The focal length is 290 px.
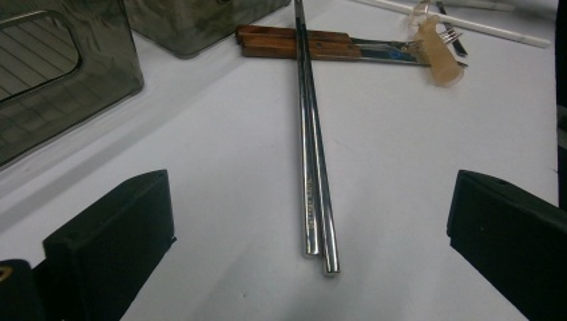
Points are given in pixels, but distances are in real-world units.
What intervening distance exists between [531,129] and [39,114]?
1.063 ft

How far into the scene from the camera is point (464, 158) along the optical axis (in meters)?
0.193

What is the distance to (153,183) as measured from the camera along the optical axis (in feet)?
0.256

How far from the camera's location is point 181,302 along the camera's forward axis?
0.390ft

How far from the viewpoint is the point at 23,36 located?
195 mm

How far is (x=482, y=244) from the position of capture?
0.075 m

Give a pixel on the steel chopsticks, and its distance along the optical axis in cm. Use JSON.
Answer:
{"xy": [310, 149], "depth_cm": 17.1}

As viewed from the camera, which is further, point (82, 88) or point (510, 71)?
point (510, 71)

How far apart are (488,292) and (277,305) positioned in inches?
4.06

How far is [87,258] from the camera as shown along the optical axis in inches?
2.15

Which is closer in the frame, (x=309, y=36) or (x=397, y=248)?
(x=397, y=248)

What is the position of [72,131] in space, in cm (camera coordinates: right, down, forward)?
(-12.0, -1.6, 16.3)

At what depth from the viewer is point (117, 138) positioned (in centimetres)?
16.5

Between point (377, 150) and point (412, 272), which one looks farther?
point (377, 150)

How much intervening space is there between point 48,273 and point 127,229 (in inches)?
0.64

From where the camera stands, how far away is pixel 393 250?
146 millimetres

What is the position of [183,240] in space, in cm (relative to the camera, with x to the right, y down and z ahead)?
(-4.7, 3.7, 13.5)
